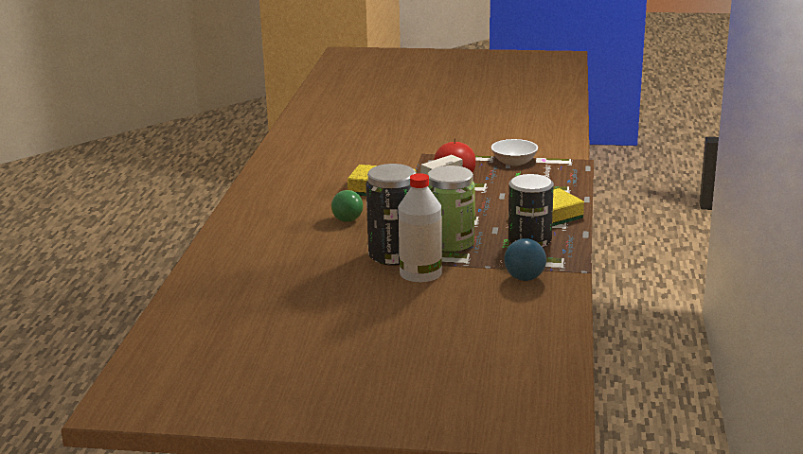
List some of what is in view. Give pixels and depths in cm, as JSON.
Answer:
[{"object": "jar", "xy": [455, 205], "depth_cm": 196.5}, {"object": "bottle", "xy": [419, 233], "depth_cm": 187.4}]

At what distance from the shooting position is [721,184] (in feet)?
10.09

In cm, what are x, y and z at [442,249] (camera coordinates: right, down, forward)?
(6.9, 3.7, 199.9)

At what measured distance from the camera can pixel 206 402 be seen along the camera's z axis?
5.251 feet

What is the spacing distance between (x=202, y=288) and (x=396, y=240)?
320mm

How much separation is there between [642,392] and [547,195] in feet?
3.86

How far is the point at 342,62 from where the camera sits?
9.984ft

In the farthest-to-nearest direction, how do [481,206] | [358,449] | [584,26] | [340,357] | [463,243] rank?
[584,26], [481,206], [463,243], [340,357], [358,449]

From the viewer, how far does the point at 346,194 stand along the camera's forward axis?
2107 mm

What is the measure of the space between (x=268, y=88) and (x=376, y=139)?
65.09 inches

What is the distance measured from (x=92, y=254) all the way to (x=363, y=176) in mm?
1814

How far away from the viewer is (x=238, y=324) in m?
1.79

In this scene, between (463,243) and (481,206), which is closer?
(463,243)

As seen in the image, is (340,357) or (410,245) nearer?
(340,357)

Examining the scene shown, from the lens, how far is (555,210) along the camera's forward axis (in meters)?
2.08

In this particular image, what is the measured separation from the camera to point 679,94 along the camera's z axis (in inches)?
203.08

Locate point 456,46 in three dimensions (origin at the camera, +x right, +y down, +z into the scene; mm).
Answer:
(273, -889, 5905)

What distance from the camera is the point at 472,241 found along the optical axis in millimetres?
2018
